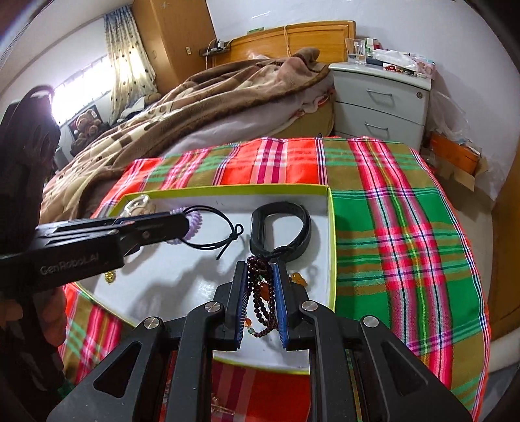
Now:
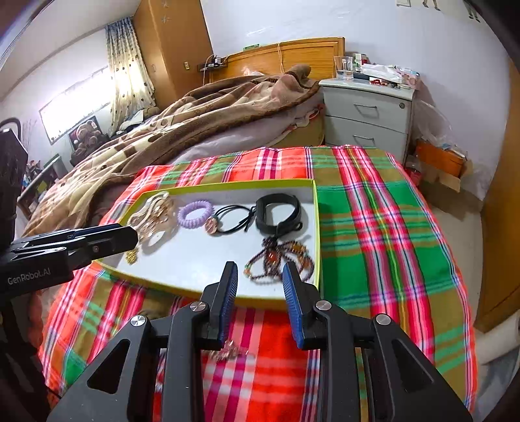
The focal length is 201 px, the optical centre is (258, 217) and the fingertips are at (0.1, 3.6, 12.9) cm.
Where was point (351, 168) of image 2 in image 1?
[373, 168]
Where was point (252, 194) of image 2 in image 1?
[248, 201]
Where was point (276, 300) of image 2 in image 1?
[271, 365]
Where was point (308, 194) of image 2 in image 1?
[320, 204]
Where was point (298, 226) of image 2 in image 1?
[307, 248]
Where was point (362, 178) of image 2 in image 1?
[386, 182]
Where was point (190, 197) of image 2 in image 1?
[175, 202]
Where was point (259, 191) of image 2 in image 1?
[258, 197]
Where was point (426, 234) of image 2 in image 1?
[459, 262]
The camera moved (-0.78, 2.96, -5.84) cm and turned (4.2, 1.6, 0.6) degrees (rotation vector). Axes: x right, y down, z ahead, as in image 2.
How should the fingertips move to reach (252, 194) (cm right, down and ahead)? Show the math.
Same point in image 1: (248, 201)
Lens distortion: small
Without the rotation = (248, 201) rotated by (-4.2, -1.6, -0.6) degrees = (242, 216)
Parallax in y = 216 - 194 = 22 px
Pixels from centre = 216 - 217 = -1 px
Depth = (focal length * move down - pixels from centre * move ahead) / parallax = (201 * 2.96 - (-1) * (-5.84)) / 22 = (594.96 - 5.84) / 22 = 589.12 / 22 = 26.8 cm
Right of the camera ~ -0.9 cm
Down from the camera ~ -3.2 cm
From the fingertips = (right, down, depth) - fingertips = (-0.9, -3.2, 26.8) - (0.1, 3.6, 12.9) = (-1.0, -6.8, 13.9) cm
Between the fingers? no
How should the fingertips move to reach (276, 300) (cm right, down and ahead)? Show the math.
Same point in image 1: (271, 365)
Lens distortion: too large to triangulate
Depth ~ 13.9 cm
Right of the camera ~ 1.3 cm
Down from the camera ~ 6.1 cm
From the fingertips = (right, down, depth) - fingertips = (1.3, 6.1, 13.9) - (0.1, 3.6, 12.9) = (1.2, 2.5, 1.0) cm
Between the fingers? no
